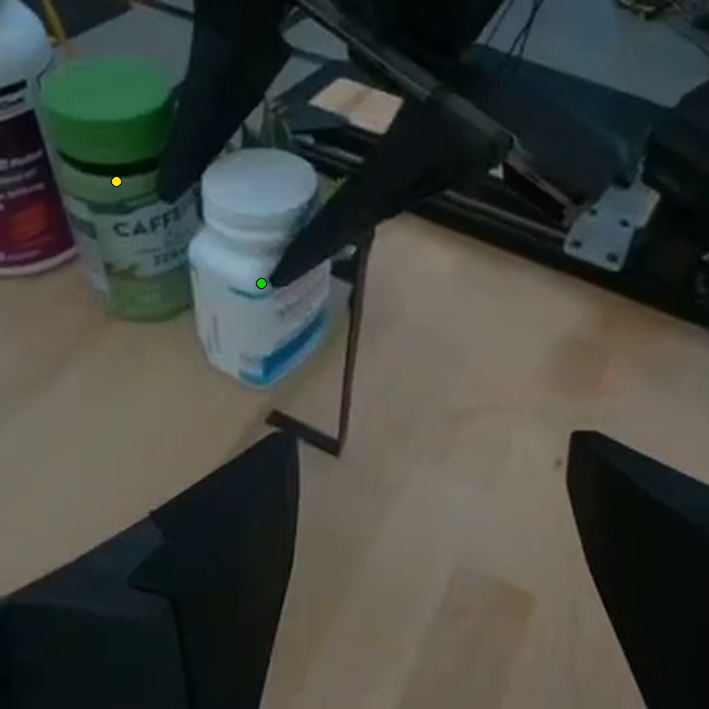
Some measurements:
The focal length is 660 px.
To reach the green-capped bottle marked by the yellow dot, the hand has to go left.
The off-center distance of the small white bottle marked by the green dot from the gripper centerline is 52 mm to the left.
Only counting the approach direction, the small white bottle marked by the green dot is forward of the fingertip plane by 133 mm.
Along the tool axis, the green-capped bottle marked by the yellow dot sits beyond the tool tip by 142 mm.
